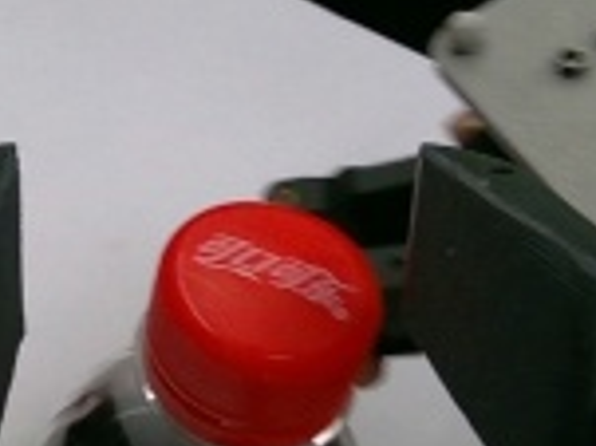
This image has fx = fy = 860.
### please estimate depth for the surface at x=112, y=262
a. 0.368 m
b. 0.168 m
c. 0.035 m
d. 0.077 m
a.

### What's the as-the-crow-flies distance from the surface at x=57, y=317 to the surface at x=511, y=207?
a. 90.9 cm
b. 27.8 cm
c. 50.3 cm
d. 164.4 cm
b.

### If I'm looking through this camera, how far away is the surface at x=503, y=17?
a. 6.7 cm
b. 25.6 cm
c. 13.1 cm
c.

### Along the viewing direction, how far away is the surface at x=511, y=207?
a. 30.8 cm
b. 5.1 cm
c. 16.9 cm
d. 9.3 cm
d.

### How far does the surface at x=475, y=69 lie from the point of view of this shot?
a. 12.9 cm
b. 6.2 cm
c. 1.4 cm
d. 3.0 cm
a.

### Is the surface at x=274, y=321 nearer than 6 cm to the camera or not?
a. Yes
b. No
b.

